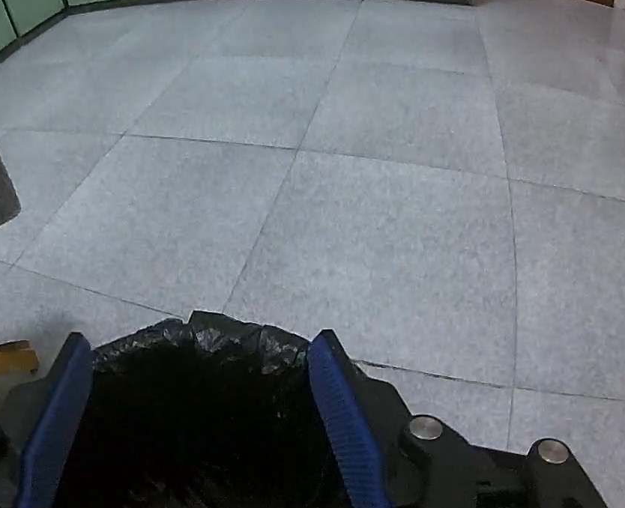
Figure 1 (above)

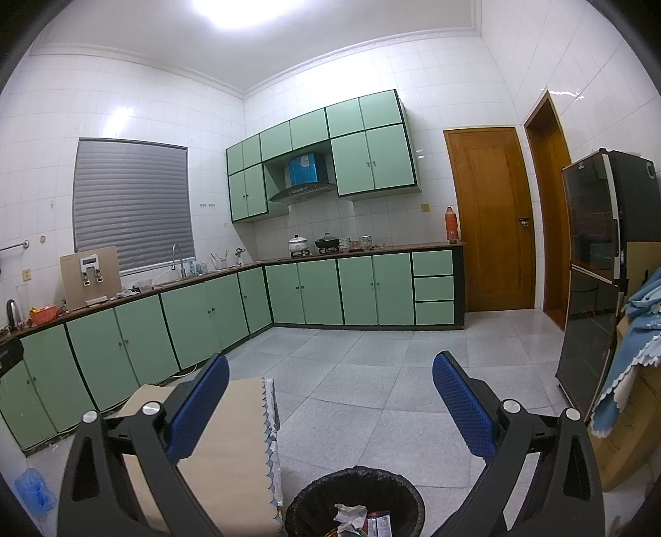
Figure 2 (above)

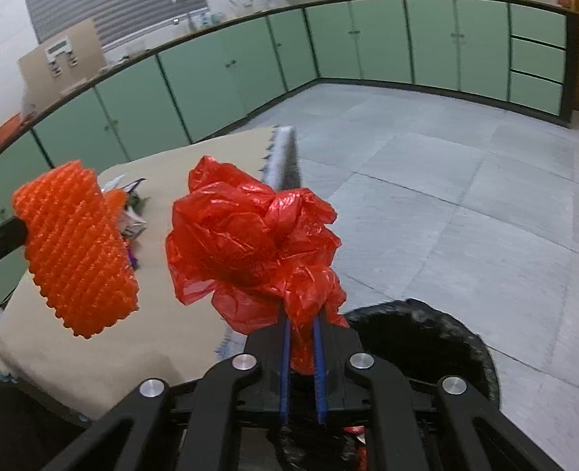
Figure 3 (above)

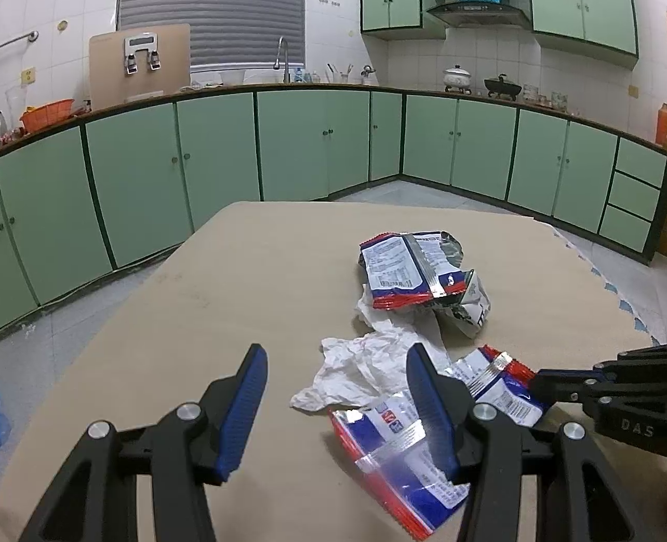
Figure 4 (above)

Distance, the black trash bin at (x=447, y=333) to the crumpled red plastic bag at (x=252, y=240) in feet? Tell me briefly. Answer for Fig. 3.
About 1.4 ft, straight-line.

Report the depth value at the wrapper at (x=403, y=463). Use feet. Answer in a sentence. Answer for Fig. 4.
I'd estimate 0.5 ft.

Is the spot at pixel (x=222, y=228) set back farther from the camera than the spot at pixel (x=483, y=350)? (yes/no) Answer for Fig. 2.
yes

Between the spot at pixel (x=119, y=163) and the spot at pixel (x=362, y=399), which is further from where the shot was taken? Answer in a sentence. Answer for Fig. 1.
I think the spot at pixel (x=119, y=163).

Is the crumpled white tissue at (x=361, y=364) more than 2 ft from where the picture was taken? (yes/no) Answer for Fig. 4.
no

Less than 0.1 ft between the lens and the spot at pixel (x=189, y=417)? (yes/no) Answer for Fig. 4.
no

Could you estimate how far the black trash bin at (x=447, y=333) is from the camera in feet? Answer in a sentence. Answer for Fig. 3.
It's about 1.4 ft away.

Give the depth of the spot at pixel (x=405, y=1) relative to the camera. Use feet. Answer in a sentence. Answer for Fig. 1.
It's about 5.7 ft away.

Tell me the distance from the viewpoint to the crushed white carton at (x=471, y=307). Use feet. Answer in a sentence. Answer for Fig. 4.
It's 0.8 ft away.

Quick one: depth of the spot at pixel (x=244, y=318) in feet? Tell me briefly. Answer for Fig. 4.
Depth: 0.9 ft.

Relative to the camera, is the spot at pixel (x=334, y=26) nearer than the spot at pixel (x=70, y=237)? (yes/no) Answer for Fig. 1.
no

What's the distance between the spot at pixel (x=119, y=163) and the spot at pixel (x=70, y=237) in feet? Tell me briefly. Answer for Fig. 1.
0.9 ft or so.

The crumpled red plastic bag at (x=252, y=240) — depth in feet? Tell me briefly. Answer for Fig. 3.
0.4 ft, roughly.

